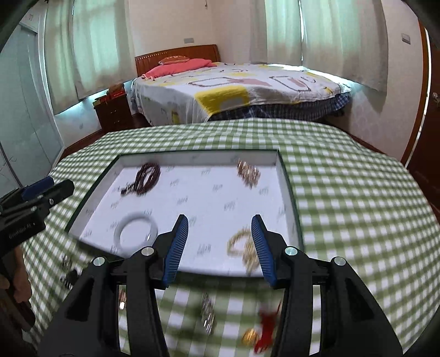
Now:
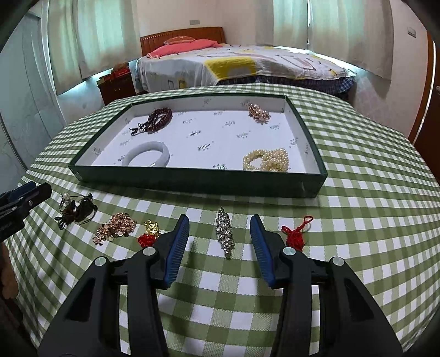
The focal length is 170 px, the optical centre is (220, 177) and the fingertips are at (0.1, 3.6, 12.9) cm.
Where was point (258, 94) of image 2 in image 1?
[247, 149]
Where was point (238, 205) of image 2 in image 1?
[221, 289]
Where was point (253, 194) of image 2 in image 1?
[236, 279]
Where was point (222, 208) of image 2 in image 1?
[207, 293]
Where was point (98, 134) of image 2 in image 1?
[89, 193]
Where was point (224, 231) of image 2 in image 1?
[208, 317]
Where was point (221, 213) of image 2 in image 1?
[206, 300]
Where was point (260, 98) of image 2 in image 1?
[250, 154]
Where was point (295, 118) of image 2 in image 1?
[285, 181]
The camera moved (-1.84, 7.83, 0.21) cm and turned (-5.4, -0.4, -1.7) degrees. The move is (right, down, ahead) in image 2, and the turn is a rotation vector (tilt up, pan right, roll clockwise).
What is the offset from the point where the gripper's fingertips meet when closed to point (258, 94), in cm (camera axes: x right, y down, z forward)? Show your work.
Same point in image 1: (247, 149)
Lens distortion: too large to triangulate
Depth ≈ 27.8 cm
Right of the camera ≈ 6.9 cm
Down from the camera ≈ -15.1 cm
Offset = (right, down, depth) - fingertips = (6.9, -15.1, 27.8) - (0.1, 3.6, 12.9) = (6.8, -18.7, 14.9) cm
Between the fingers? no
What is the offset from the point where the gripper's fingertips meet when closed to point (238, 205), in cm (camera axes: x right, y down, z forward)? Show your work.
Same point in image 1: (221, 289)
Lens distortion: too large to triangulate
Depth ≈ 15.9 cm
Right of the camera = (x - centre x) * depth / focal length = (238 - 220) * 15.9 / 170 = 1.7 cm
Down from the camera = (y - centre y) * depth / focal length = (205 - 177) * 15.9 / 170 = 2.6 cm
Offset = (right, down, depth) - fingertips = (1.7, 2.6, 15.9) - (0.1, 3.6, 12.9) = (1.6, -1.0, 3.0) cm
Between the fingers? no
